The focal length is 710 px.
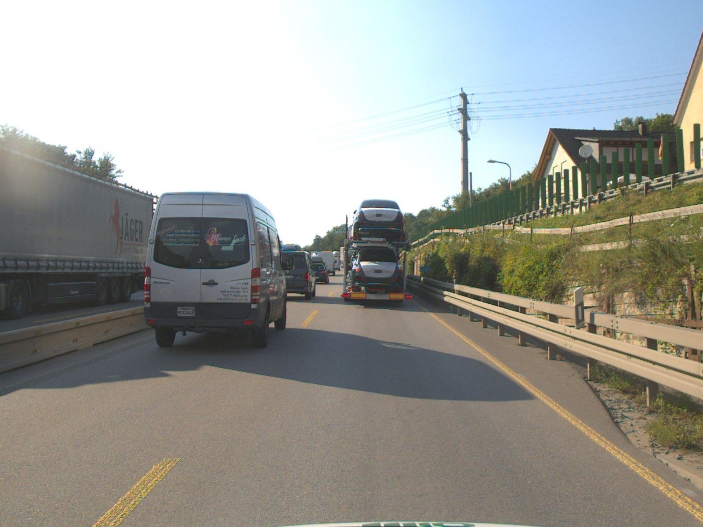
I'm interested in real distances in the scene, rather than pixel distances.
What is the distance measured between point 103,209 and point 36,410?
17.6m

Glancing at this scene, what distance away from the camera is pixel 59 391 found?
28.0 ft

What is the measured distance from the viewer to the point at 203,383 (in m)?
9.00

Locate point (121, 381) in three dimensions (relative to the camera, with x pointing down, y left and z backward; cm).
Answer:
(145, 295, -926)

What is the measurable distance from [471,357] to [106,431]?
268 inches

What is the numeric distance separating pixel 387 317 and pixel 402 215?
5.24m

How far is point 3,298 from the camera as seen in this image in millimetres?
17492

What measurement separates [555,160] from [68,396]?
5602 cm

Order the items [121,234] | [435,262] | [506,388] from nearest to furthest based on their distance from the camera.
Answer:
[506,388]
[121,234]
[435,262]

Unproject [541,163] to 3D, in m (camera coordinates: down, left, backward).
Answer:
(-8.34, -16.62, -61.46)

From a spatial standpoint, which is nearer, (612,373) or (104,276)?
(612,373)

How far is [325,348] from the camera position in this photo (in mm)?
12965

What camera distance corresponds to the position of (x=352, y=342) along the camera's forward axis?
554 inches

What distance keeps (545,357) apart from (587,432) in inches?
222

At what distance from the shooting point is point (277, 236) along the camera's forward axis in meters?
15.4

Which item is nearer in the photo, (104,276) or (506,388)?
(506,388)

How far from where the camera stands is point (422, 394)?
8477 mm

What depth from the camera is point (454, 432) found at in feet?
21.6

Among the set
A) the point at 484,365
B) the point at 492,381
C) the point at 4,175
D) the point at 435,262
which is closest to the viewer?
the point at 492,381

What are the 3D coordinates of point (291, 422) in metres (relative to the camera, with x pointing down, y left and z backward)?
(1.48, 0.59, -6.98)

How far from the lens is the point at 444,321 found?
770 inches

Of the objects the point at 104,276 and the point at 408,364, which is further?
the point at 104,276

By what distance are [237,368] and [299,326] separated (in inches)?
278
